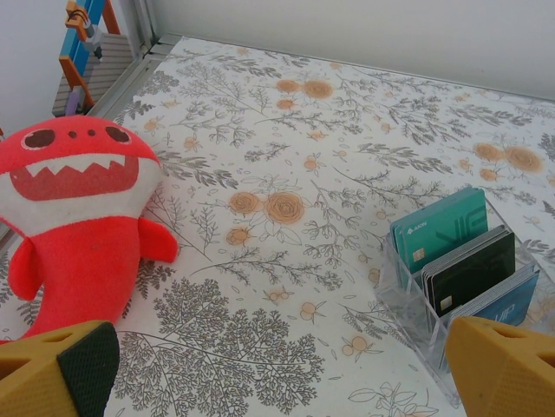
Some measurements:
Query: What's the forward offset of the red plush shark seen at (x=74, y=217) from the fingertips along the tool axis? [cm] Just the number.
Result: 14.6
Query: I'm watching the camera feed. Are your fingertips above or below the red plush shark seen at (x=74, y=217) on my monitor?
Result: below
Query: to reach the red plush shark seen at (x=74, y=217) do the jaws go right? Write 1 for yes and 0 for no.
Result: 0
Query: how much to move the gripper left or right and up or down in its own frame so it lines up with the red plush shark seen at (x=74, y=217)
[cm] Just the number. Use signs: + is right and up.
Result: (-14.7, -3.8)
